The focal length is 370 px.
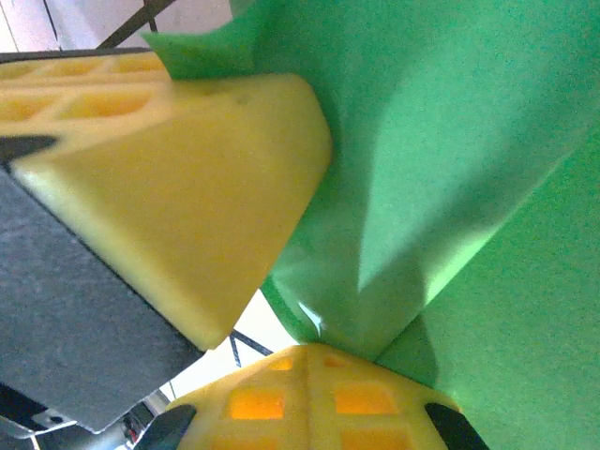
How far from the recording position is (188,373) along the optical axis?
0.188m

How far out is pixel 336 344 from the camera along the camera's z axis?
0.270 ft

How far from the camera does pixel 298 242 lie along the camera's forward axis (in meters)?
0.076

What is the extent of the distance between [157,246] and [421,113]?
0.039m

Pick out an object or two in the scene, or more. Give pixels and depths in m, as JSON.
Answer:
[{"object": "paper", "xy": [469, 141], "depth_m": 0.048}]

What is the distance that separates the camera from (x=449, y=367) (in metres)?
0.063

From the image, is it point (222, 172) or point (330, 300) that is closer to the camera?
point (222, 172)

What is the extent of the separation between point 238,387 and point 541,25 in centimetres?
7.1

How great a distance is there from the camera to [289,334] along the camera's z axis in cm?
9.1

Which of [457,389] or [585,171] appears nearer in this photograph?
[585,171]

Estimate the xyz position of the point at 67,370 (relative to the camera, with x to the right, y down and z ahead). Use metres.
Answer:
(-0.033, 0.020, 0.052)

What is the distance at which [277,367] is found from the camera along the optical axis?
7.9cm

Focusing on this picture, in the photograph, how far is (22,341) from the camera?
4.8cm

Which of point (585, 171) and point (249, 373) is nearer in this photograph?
point (585, 171)

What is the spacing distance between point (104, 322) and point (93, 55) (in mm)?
52

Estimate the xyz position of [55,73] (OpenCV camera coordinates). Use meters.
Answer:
(-0.042, -0.027, 0.063)

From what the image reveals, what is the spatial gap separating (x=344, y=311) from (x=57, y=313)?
50mm

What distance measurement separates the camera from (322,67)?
0.186ft
